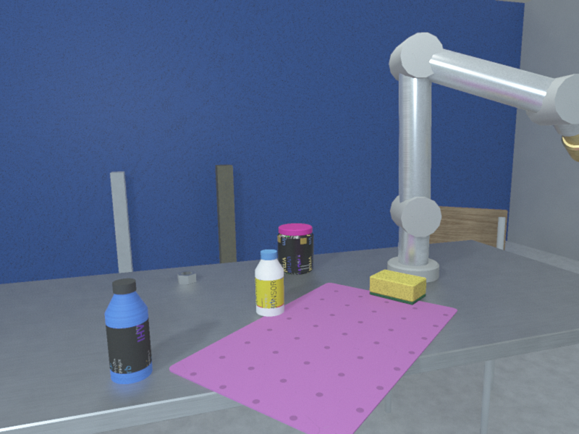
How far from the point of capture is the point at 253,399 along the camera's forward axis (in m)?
0.542

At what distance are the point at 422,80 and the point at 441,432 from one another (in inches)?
57.59

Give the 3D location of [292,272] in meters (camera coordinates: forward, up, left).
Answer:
(1.035, -0.132, -0.006)

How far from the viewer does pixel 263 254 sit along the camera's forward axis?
79.0 cm

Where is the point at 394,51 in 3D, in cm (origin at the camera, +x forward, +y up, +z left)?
(94.1, 35.8, -22.8)

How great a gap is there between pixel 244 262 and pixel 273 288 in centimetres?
38.0

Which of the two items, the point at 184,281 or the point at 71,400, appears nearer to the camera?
the point at 71,400

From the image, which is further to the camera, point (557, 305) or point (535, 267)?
point (535, 267)

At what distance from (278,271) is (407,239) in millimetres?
342

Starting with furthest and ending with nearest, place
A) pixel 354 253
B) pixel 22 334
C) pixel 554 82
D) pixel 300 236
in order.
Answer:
pixel 354 253
pixel 300 236
pixel 554 82
pixel 22 334

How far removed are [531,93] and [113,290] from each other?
0.794 metres

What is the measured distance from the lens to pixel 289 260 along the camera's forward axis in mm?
1032

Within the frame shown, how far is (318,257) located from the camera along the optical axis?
1186 mm

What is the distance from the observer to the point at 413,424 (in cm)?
179.3

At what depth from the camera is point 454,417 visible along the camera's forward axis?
6.020 feet

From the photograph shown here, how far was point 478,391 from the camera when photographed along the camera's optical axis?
201.8 cm

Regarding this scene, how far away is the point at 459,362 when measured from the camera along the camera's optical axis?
0.667 meters
